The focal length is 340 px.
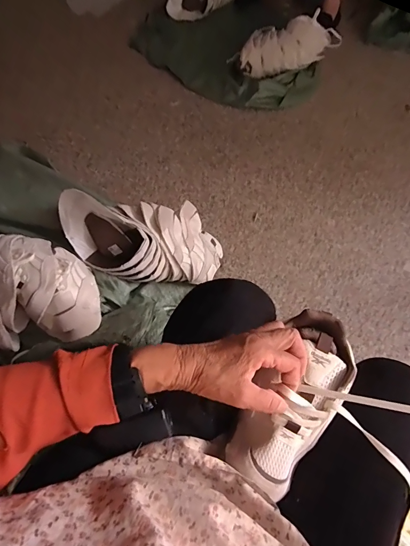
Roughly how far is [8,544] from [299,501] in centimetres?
27.9

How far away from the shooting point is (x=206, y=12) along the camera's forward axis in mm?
1591

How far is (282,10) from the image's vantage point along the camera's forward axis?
1.49 m

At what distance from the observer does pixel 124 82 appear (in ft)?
4.56

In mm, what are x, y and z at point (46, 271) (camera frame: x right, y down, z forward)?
(-311, 0, 672)

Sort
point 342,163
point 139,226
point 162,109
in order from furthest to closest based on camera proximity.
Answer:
point 162,109 → point 342,163 → point 139,226

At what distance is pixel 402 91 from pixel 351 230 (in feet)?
2.49

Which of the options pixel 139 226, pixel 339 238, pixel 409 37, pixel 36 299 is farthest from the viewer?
pixel 409 37

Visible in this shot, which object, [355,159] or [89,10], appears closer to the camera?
[355,159]

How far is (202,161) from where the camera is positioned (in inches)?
46.12

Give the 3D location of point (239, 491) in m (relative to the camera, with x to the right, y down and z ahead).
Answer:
(0.035, 0.220, 0.325)

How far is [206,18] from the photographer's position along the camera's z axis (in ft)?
5.18

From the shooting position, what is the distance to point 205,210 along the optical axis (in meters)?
1.06

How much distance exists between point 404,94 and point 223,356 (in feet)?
4.95

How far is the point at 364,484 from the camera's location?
32.8 centimetres

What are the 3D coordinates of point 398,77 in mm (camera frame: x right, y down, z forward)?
(782, -785, 1424)

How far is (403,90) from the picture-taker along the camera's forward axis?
138.0 cm

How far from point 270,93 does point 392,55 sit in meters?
0.63

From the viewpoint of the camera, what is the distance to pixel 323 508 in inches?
12.98

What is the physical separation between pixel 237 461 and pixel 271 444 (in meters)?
0.04

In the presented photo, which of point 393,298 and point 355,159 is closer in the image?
point 393,298

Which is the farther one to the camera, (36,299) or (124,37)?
(124,37)

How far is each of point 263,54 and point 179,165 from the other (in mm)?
542
